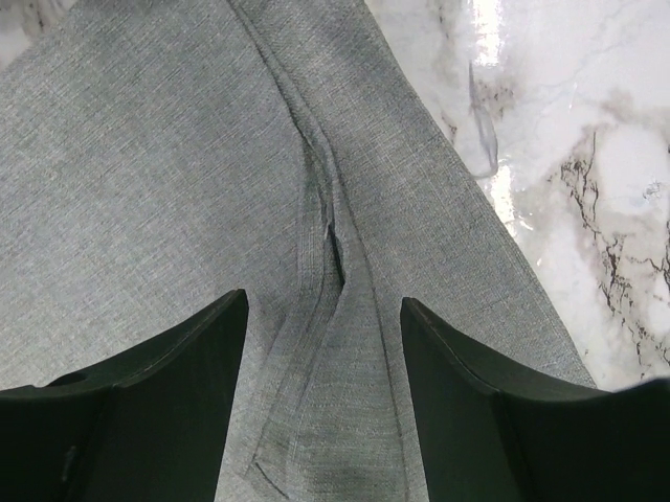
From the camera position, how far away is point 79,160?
167mm

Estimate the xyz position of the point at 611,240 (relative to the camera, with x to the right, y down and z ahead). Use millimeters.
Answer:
(107, -6, 159)

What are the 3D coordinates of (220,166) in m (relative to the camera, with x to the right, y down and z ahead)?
(-0.047, -0.036, 0.163)

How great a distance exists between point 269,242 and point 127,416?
0.353ft

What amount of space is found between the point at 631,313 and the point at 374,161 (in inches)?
4.81

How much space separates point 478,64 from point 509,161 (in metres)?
0.037

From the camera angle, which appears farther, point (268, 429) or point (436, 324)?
point (268, 429)

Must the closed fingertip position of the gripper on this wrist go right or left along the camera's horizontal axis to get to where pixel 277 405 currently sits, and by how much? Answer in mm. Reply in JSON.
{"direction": "left", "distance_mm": 21}

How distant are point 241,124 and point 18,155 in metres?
0.097

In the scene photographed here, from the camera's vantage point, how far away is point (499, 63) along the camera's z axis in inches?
5.76

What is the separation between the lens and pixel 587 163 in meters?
0.153

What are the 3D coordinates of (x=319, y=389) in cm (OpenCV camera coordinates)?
(-0.8, 5.8, 17.7)

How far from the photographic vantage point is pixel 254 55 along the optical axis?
15.1cm

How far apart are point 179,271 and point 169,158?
0.047 m

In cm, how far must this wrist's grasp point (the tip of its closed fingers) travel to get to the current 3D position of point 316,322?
2.8

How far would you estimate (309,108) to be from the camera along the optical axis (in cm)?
15.6

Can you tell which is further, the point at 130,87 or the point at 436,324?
the point at 130,87

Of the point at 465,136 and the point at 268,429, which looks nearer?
the point at 465,136

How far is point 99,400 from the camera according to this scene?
6.0 cm

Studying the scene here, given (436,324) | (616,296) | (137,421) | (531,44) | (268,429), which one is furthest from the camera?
(268,429)

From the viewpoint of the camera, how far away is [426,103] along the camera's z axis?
15.2cm

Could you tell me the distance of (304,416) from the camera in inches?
7.00

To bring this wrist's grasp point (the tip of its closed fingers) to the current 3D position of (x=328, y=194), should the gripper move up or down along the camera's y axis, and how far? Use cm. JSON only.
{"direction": "up", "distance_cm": 4.3}

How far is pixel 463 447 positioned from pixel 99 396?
61 mm

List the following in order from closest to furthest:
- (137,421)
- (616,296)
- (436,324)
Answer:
(137,421) < (436,324) < (616,296)

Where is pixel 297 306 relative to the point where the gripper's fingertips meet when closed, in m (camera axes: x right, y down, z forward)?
(-0.011, 0.003, 0.026)

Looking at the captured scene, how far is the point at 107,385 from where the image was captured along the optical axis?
6.9 cm
